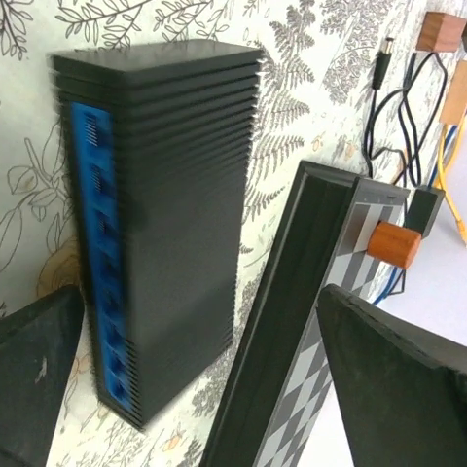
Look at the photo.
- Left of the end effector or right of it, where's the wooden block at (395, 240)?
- right
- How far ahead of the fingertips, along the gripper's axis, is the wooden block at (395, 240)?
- 11.6 centimeters
